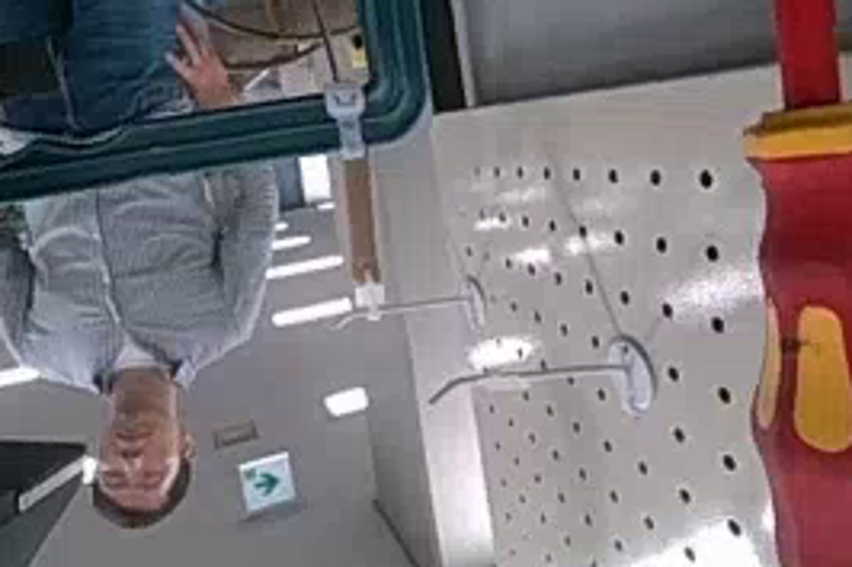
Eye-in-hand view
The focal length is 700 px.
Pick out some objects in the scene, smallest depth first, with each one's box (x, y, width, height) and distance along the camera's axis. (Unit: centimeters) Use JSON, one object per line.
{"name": "metal pegboard hook", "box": [429, 333, 228, 83], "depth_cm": 32.6}
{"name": "metal pegboard hook", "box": [333, 279, 154, 54], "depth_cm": 49.4}
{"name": "green exit sign", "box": [240, 452, 58, 64], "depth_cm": 304.6}

